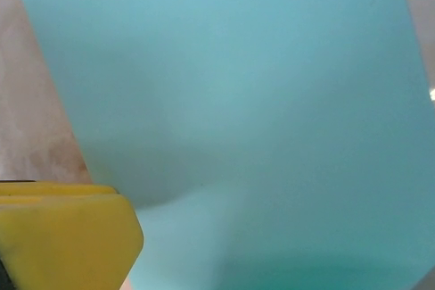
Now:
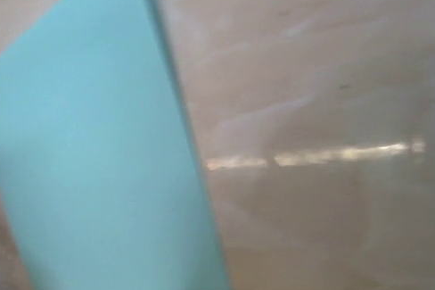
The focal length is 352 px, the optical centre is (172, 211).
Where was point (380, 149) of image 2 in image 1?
out of view
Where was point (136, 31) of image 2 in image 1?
out of view
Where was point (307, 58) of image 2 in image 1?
out of view
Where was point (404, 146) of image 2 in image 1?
out of view
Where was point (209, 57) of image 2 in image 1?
out of view
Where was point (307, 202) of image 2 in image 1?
out of view
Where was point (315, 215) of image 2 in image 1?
out of view
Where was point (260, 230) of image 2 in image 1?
out of view
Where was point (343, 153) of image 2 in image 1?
out of view
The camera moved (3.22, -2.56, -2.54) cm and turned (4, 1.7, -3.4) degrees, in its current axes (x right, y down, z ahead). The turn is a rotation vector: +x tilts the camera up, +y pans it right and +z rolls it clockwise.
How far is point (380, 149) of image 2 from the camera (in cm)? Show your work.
In image 1: out of view, so can't triangulate
Depth ≈ 5.8 cm
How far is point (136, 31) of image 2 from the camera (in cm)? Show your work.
In image 1: out of view, so can't triangulate
Depth ≈ 8.6 cm
